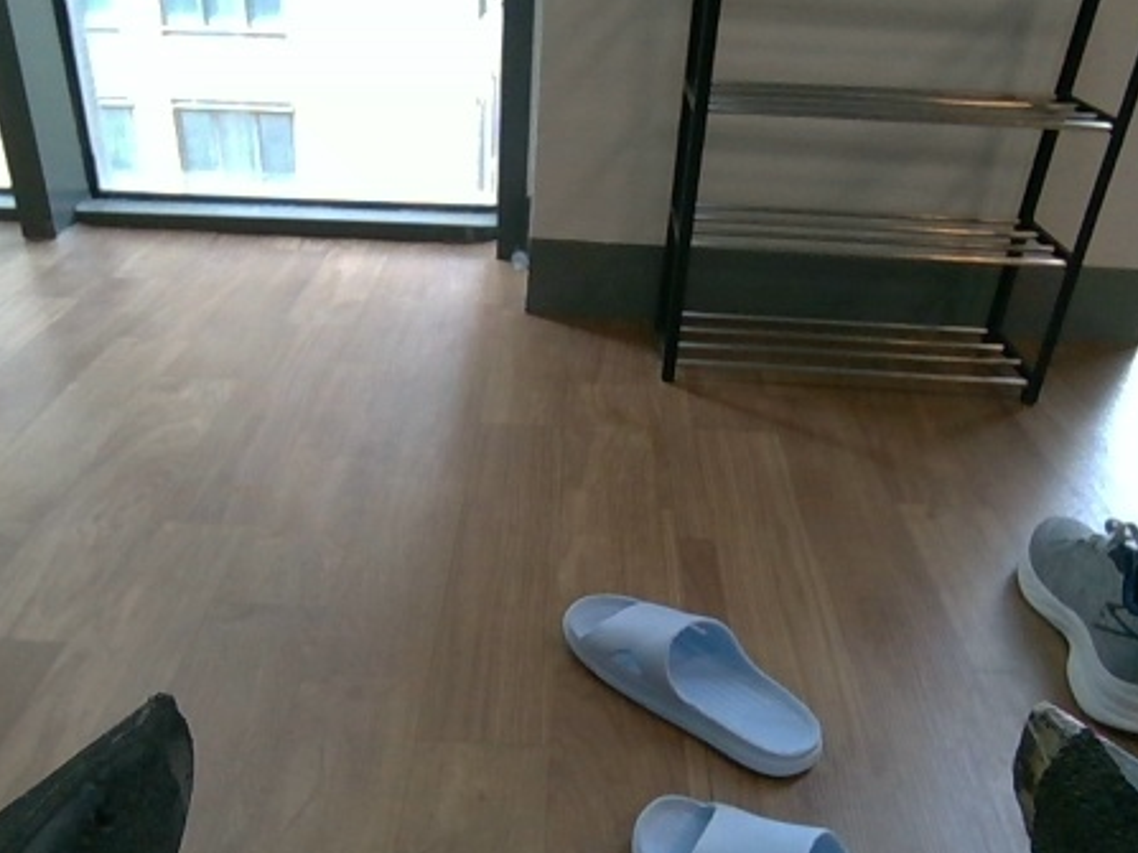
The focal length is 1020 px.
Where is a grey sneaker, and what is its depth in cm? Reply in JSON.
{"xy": [1111, 592], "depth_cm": 79.9}
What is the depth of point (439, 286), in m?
1.587
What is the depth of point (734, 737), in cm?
73.5
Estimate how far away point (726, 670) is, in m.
0.777
